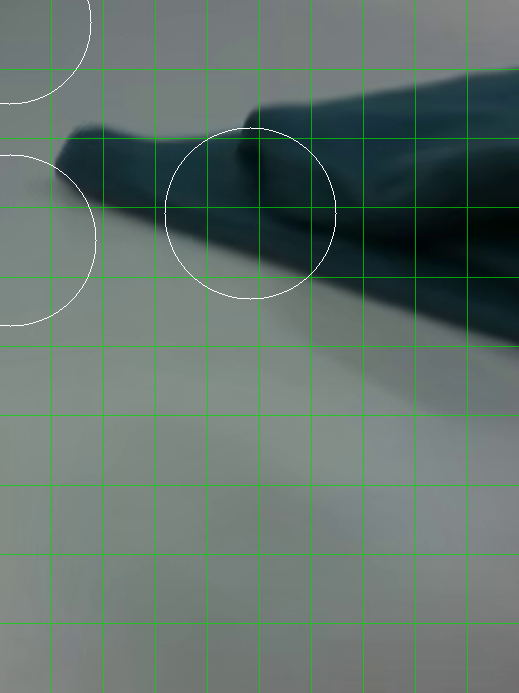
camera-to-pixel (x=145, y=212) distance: 35 centimetres
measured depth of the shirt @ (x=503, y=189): 29 centimetres
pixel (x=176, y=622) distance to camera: 17 centimetres
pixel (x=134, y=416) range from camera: 23 centimetres
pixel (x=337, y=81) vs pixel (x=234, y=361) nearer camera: pixel (x=234, y=361)
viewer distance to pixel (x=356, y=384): 24 centimetres
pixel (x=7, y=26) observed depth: 64 centimetres
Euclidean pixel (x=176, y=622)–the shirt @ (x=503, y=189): 15 centimetres
